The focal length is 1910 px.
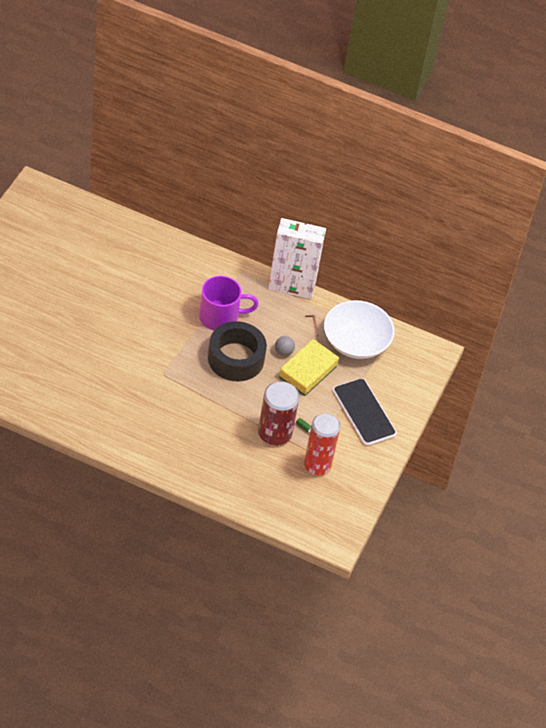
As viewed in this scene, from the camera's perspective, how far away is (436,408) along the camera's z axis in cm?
450.8

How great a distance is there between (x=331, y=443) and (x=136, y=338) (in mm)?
483

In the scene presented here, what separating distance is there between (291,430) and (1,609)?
114.0cm

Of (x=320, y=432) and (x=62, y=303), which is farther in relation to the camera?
(x=62, y=303)

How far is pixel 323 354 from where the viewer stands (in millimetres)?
3702

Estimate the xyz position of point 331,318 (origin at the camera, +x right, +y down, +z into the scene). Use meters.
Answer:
(0.116, -0.090, 3.758)

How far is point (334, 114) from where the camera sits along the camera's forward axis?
3954 millimetres

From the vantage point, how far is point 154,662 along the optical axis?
4.351m

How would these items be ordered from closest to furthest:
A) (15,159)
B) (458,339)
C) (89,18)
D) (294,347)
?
(294,347)
(458,339)
(15,159)
(89,18)

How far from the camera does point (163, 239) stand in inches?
152.84

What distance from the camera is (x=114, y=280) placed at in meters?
3.802

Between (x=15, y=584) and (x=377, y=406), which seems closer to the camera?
(x=377, y=406)

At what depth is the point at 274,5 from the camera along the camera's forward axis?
5749 millimetres

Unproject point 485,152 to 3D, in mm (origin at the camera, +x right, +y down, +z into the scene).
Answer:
(429, -428, 3852)

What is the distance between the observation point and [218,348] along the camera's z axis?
366.1 cm

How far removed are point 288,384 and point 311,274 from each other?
32.0cm

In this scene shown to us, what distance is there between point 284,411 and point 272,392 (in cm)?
4.5
